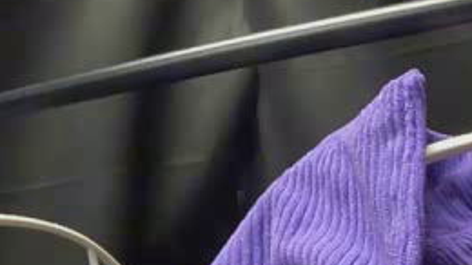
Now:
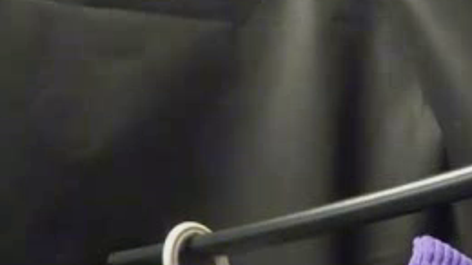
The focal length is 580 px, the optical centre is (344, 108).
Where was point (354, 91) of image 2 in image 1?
[174, 5]
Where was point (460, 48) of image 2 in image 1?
out of view
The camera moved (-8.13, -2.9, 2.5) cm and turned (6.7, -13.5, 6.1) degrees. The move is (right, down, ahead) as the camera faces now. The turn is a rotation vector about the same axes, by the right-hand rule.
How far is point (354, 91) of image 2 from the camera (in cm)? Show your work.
In image 1: (174, 5)
Lens distortion: too large to triangulate
Depth by eye ≈ 88.4 cm
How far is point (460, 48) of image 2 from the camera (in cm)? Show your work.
In image 1: out of view, so can't triangulate
Depth by eye ≈ 91.2 cm
